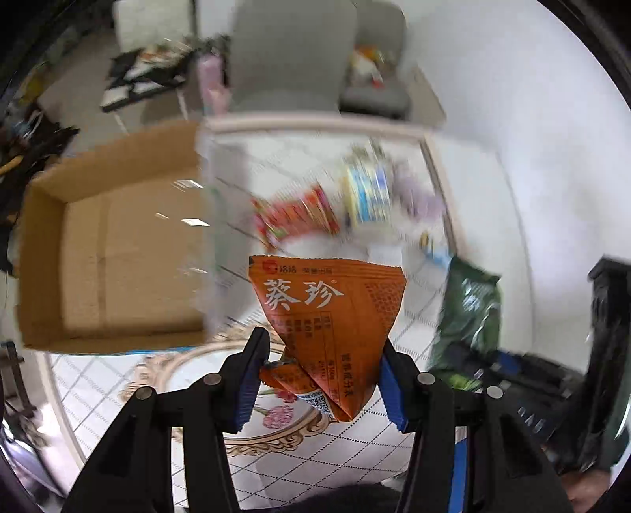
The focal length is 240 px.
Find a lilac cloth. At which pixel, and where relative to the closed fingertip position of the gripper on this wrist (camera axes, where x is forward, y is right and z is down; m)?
[418, 197], offset (0.270, 0.185, -0.165)

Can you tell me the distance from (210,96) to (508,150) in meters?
1.104

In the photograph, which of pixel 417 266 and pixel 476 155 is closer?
pixel 417 266

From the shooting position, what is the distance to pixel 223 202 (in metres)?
0.323

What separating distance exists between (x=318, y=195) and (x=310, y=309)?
28.6 centimetres

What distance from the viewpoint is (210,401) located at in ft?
0.215

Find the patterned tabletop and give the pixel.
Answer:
[300, 446]

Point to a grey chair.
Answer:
(300, 58)

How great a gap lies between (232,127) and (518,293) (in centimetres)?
71.4

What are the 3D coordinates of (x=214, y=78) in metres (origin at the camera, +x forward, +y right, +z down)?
(0.678, -0.409, -0.759)

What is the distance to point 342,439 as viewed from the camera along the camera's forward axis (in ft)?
1.034

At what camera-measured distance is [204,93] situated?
2.449 feet

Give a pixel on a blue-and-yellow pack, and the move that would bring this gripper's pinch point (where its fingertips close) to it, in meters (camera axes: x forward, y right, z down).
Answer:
(367, 193), offset (0.199, 0.073, -0.142)

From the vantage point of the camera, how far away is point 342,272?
106 millimetres

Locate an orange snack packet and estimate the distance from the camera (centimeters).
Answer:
[331,316], 9.9 centimeters

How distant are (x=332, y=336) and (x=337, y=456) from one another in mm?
353

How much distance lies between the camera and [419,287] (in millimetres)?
376

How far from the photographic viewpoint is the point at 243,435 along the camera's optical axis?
11.19 inches

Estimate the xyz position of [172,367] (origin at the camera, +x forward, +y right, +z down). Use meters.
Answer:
(0.278, -0.204, 0.140)

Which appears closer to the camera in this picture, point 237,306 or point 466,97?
point 237,306

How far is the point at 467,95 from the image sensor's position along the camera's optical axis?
57.2cm

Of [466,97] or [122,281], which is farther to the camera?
[466,97]

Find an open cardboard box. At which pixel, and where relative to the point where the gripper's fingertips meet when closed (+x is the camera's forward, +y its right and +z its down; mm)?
(114, 252), offset (140, -303, -59)
